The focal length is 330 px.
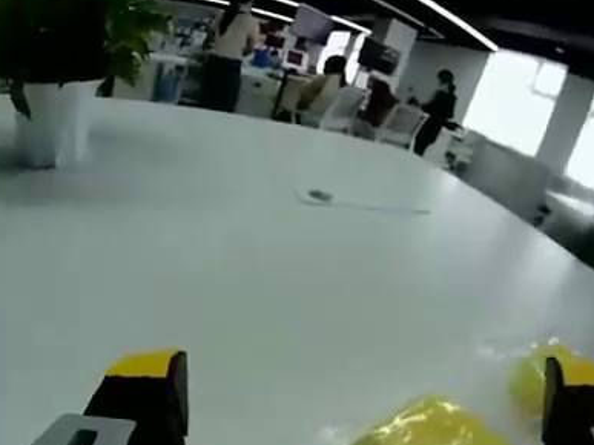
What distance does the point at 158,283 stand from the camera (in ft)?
0.89

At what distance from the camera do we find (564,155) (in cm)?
340.2

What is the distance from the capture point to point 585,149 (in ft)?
10.12

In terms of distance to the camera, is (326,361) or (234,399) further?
(326,361)

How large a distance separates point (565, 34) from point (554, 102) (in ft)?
4.14

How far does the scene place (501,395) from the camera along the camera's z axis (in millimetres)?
224

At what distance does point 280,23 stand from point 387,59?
402.2 cm

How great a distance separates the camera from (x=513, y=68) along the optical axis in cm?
407.6

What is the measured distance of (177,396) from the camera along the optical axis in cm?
8.8

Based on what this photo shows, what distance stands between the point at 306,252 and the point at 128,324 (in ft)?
0.73

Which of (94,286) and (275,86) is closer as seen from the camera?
(94,286)

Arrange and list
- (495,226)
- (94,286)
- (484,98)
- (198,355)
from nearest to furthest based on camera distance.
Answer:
(198,355) → (94,286) → (495,226) → (484,98)

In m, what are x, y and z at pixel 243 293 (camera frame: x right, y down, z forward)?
(-0.051, 0.065, 0.292)

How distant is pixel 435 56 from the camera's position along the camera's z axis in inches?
217.79

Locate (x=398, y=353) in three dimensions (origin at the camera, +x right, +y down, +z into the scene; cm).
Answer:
(8.6, 11.9, 26.4)

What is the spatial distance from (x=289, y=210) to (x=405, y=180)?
453 mm

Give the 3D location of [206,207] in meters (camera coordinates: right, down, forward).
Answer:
(-0.119, -0.018, 0.413)

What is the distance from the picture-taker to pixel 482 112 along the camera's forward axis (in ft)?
15.26

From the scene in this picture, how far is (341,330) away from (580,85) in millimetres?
5307

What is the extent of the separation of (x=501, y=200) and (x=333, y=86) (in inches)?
66.53

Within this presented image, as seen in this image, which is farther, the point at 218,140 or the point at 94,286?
the point at 218,140

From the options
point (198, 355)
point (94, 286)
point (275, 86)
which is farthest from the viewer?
point (275, 86)

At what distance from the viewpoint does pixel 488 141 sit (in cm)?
145.1
